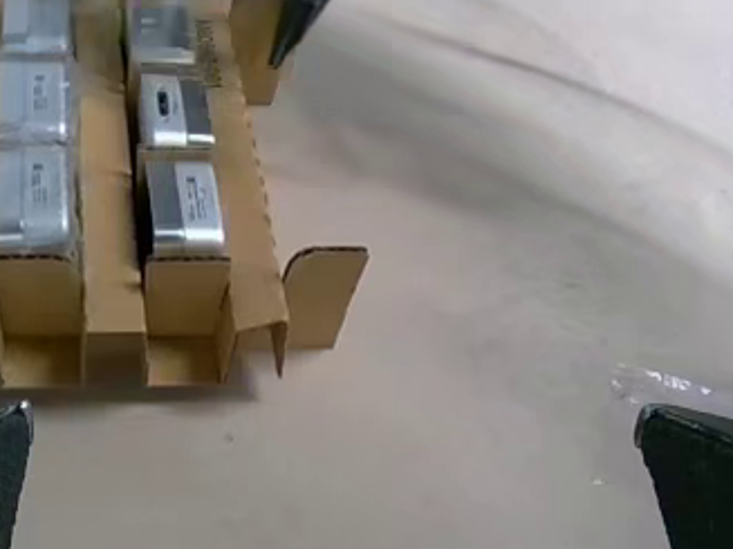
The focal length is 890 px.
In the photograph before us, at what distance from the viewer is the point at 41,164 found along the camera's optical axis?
255 mm

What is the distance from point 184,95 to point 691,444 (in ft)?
0.784

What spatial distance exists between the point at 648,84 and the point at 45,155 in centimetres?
32.5

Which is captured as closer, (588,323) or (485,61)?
(588,323)

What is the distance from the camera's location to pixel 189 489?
0.881 feet

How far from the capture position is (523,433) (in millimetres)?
310

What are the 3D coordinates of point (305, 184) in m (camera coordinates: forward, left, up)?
(0.374, 0.026, 0.037)

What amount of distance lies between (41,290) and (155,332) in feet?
0.140

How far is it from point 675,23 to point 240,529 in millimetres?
393

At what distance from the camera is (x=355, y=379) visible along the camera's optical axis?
311 millimetres

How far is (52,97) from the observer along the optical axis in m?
0.276

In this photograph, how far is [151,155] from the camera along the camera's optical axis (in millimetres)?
275

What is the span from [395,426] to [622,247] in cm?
14.2

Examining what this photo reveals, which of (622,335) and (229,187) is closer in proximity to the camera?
(229,187)

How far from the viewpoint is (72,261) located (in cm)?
24.3

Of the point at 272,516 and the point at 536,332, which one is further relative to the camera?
the point at 536,332

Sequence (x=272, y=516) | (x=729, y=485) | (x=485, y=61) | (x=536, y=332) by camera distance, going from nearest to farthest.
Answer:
(x=729, y=485)
(x=272, y=516)
(x=536, y=332)
(x=485, y=61)

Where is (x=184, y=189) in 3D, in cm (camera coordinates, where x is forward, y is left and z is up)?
(26.8, 5.5, 2.6)

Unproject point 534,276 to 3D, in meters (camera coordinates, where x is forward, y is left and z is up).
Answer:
(0.365, -0.065, -0.002)

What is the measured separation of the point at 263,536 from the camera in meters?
0.263

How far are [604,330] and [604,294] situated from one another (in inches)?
0.76

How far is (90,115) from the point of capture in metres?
0.295

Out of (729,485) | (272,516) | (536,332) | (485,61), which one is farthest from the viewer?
(485,61)
